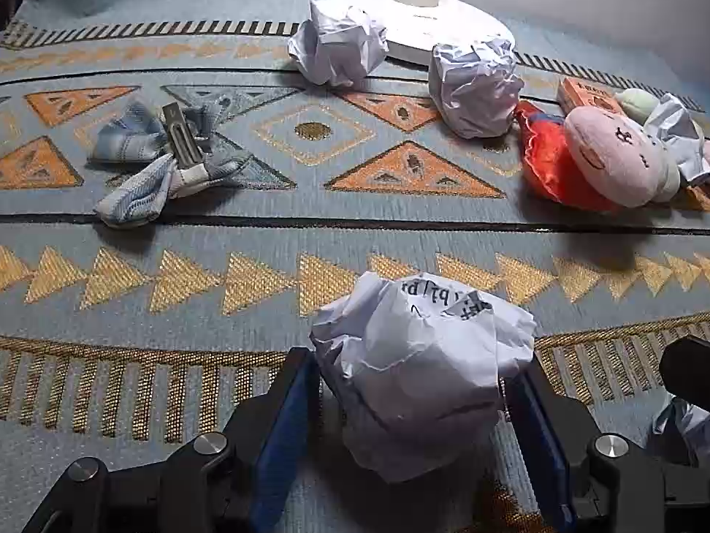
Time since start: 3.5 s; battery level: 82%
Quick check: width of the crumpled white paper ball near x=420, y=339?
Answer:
4.8 centimeters
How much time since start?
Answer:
3.5 s
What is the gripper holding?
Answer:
A crumpled piece of white paper is between the gripper's jaws.
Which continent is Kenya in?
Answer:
Kenya is in Africa.
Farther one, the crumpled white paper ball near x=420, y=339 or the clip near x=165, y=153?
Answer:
the clip
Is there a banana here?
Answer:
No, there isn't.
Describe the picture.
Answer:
A black gripper is around a crumpled white paper ball above a patterned blue-grey cloth, with more paper balls, a bow with a metal clip and a pink soft toy further back.
